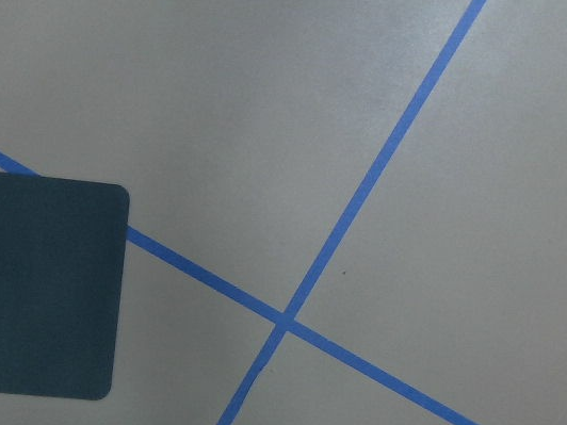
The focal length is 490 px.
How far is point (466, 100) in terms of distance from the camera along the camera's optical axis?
1.289 feet

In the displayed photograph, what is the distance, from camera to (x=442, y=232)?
39.3 cm

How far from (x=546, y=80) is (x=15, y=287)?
44.5cm

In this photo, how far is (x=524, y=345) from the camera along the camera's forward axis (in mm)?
400

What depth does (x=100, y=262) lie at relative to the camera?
372 mm

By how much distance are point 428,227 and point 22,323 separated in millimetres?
321

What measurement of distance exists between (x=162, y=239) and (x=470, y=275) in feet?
0.807

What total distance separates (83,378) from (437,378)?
277 mm

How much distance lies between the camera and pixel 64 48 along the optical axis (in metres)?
0.368

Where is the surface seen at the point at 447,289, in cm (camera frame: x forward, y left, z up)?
(39.4, -13.2, -6.2)

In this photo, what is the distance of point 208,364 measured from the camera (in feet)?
1.245

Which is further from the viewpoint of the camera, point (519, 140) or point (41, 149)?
point (519, 140)

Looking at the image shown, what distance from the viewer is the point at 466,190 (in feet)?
1.293

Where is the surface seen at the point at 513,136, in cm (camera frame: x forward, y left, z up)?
(39.7, -18.5, 6.1)

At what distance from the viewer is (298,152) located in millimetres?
383

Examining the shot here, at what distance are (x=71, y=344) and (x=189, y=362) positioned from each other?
8.9 centimetres

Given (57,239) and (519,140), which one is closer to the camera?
(57,239)

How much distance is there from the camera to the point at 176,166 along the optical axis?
37.6 centimetres

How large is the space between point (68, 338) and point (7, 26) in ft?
0.776

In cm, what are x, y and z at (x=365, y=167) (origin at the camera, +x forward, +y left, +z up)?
(38.7, -6.4, 3.5)
